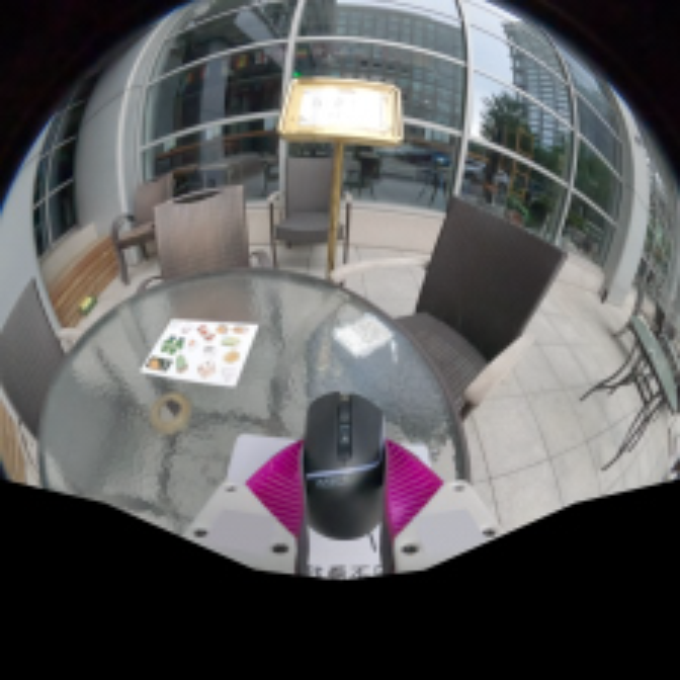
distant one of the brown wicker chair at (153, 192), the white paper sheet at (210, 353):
brown wicker chair
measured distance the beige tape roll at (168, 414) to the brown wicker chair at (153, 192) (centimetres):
287.9
